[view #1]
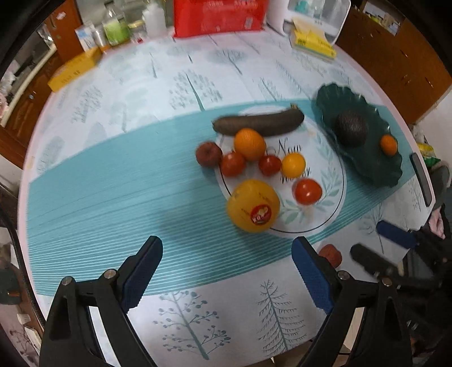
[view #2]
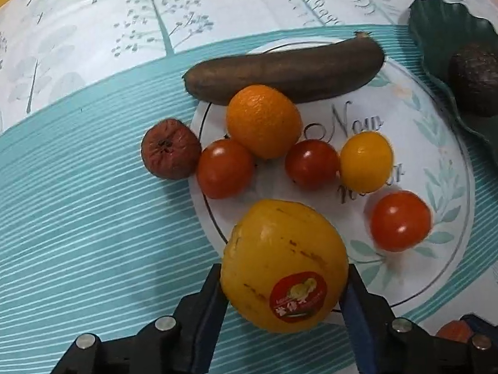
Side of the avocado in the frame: right.
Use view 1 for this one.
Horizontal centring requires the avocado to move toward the left.
